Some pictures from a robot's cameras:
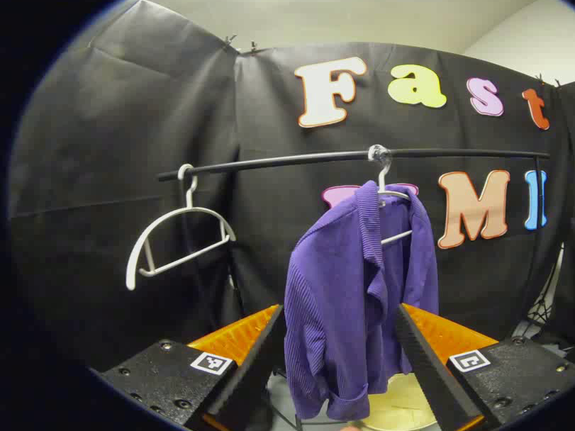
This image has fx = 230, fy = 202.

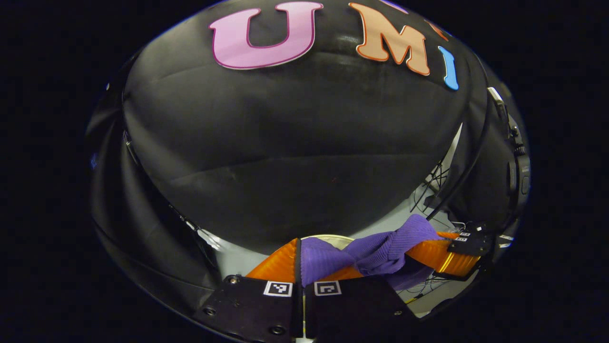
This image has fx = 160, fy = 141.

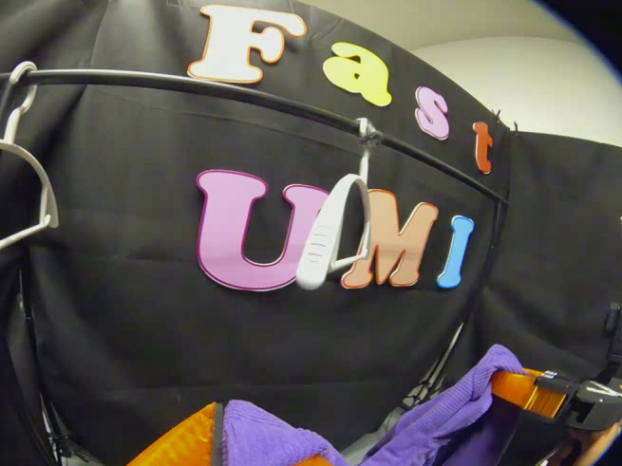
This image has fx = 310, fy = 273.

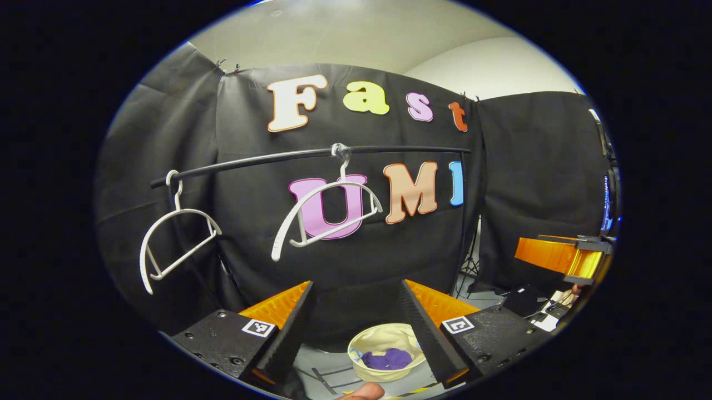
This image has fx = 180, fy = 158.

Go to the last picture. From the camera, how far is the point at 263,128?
Roughly 58.8 centimeters.
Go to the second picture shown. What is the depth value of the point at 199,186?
The depth is 40.2 centimeters.
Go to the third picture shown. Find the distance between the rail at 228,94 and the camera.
Looks like 24.6 centimeters.
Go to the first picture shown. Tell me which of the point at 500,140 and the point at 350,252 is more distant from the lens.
I'd go with the point at 500,140.
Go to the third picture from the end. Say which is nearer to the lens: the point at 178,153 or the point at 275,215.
Going with the point at 178,153.
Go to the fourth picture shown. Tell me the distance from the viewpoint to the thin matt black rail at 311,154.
Estimated at 31.1 centimeters.
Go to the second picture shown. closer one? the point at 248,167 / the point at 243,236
The point at 248,167 is closest.
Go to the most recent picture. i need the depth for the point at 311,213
Around 67.0 centimeters.
